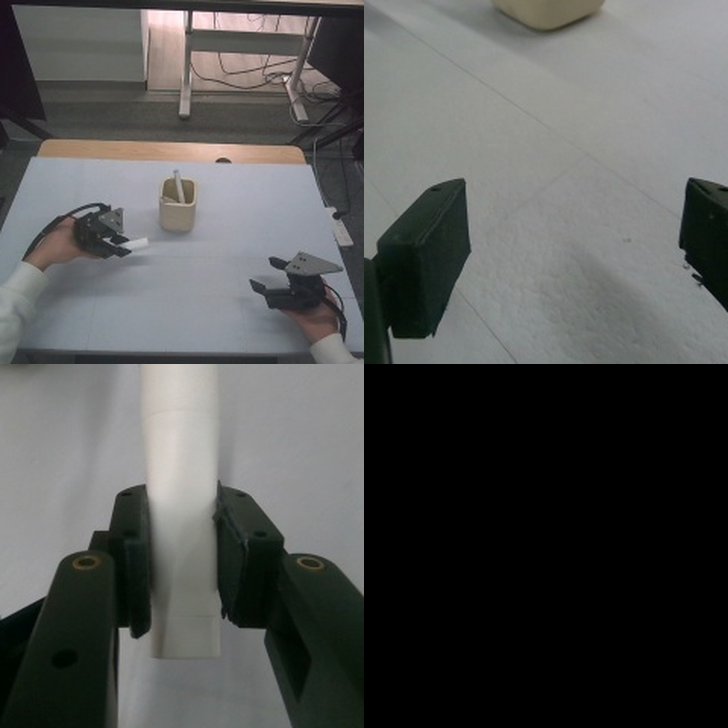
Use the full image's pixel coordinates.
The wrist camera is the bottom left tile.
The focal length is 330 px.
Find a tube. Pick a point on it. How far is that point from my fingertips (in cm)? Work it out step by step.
Where the fingertips would meet: pixel (172, 531), depth ≈ 10.8 cm
Tube: pixel (181, 516), depth ≈ 8.2 cm
Forward = object depth - fingertip depth = 8.2 - 10.8 = -2.6 cm
Right of the fingertips ≈ 0.1 cm
Down from the fingertips ≈ -0.3 cm
Straight-line distance = √(forward² + right² + down²) = √((-2.6)² + 0.1² + (-0.3)²) = 2.6 cm
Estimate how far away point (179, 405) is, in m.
0.08
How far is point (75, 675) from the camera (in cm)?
4.6
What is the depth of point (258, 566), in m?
0.07
